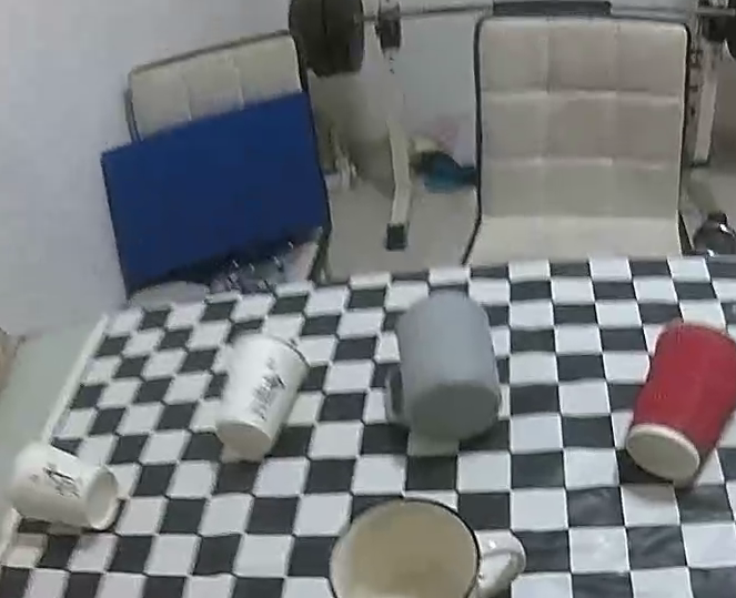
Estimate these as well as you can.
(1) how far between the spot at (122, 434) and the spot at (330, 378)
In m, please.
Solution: They're about 0.222 metres apart.
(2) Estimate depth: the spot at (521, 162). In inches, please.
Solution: Looks like 51.1 inches.
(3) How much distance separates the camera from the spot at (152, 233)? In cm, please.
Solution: That's 138.7 centimetres.
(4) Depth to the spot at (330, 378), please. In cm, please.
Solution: 65.0 centimetres.
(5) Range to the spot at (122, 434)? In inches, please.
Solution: Maybe 25.8 inches.
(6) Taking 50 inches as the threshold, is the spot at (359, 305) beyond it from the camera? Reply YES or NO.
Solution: NO
